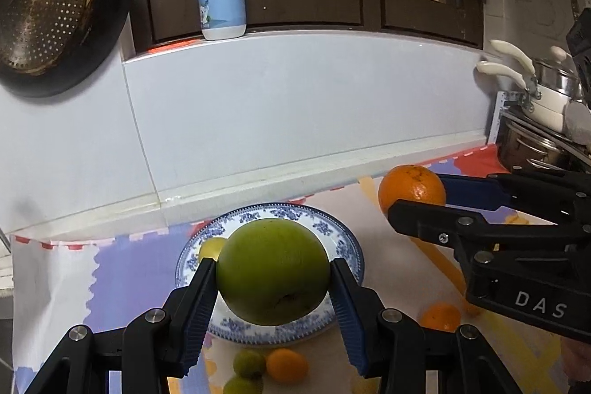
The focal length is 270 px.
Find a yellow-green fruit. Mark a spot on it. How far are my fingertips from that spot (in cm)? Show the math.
Where the fingertips would meet: at (272, 265), depth ≈ 13.1 cm
Yellow-green fruit: at (272, 266), depth ≈ 10.0 cm
Ahead = object depth - fingertip depth = 10.0 - 13.1 = -3.1 cm
Right of the fingertips ≈ 0.0 cm
Down from the fingertips ≈ -0.8 cm
Distance = √(ahead² + right² + down²) = √((-3.1)² + 0.0² + (-0.8)²) = 3.2 cm
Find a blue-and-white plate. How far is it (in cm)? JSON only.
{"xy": [336, 238], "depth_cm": 33.3}
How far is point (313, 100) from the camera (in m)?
0.362
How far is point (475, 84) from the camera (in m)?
0.432
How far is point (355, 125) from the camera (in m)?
0.404
